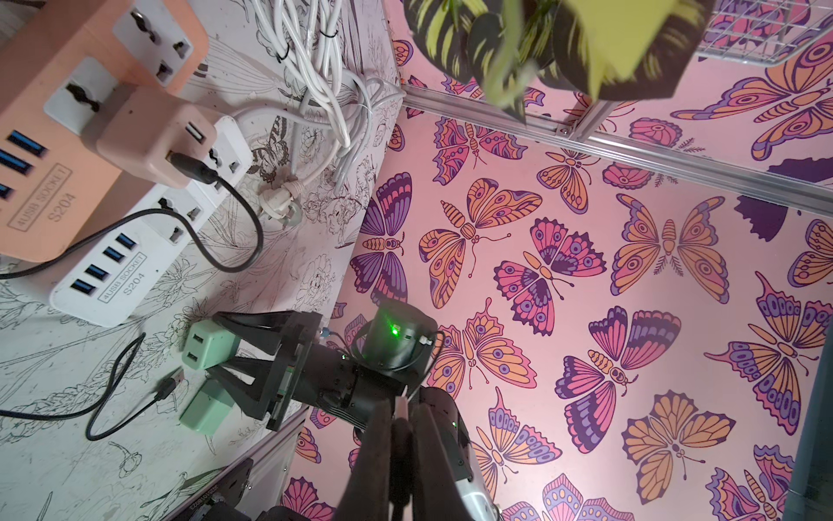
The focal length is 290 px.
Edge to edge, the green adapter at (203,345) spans 46mm.
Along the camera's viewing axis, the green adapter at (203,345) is 283mm out.
